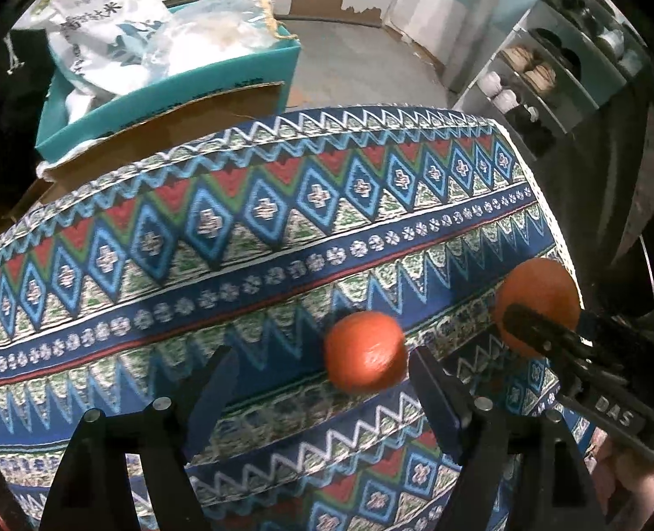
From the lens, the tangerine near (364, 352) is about 12.0 cm away.
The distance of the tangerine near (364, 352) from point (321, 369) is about 4.2 cm.
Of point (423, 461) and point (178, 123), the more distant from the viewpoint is point (178, 123).
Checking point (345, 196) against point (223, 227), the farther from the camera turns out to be point (345, 196).
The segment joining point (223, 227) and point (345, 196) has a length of 8.3 cm.
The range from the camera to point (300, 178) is 16.8 cm.
